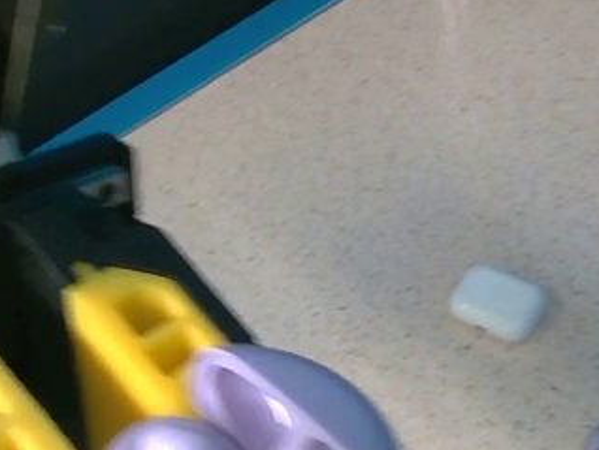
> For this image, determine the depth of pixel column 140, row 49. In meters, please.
0.769 meters.
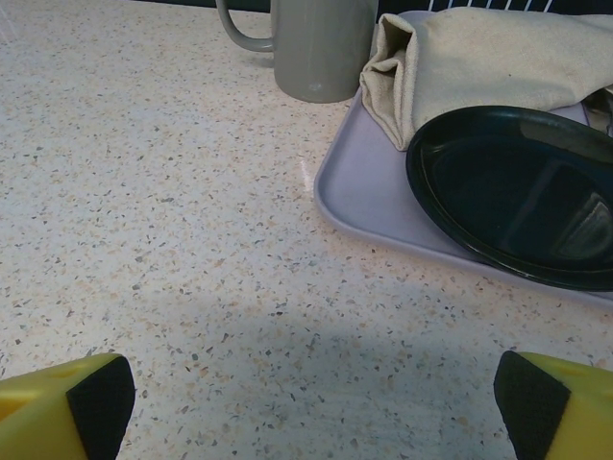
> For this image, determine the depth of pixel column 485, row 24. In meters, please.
0.302 meters.
